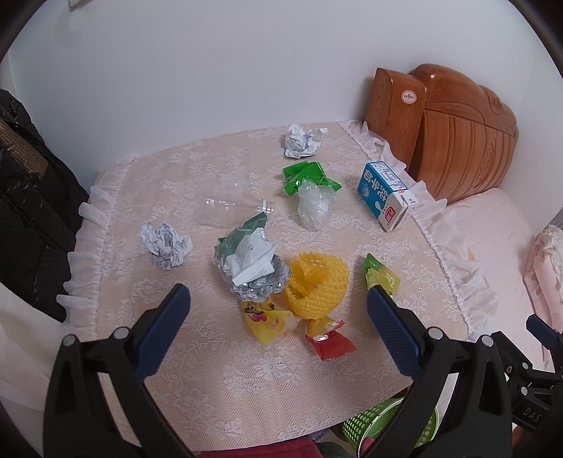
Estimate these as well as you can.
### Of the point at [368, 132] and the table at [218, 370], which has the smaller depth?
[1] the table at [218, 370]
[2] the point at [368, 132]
1

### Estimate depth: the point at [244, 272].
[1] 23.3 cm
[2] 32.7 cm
1

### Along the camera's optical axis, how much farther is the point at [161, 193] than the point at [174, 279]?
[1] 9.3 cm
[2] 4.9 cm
1

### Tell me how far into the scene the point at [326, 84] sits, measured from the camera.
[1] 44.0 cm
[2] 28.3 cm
1

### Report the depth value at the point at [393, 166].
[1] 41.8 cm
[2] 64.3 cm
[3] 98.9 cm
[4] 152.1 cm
1

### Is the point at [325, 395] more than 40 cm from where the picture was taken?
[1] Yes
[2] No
2

